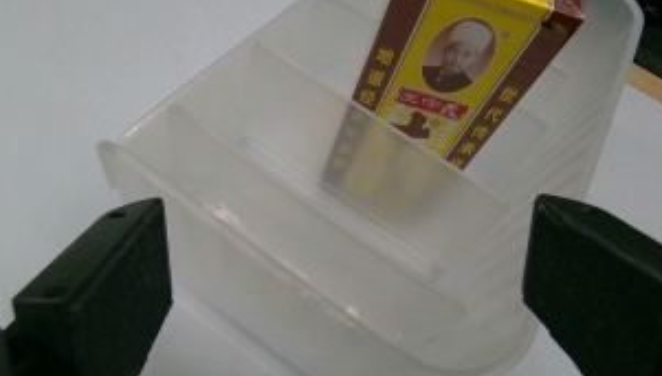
Input: How much distance lies between the spot at (190, 370) and the spot at (561, 357), point to point (cm)? Return JSON.
Output: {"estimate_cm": 17.4}
Input: Give me the range from the camera to the spot at (515, 9). Report lengths in cm. Return JSON.
Output: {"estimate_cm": 15.2}
Input: Depth check: which is nearer the camera, the spot at (216, 3) or the box located at (456, 58)? Return JSON.
Output: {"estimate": "box located at (456, 58)"}
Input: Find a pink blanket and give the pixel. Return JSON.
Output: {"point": null}
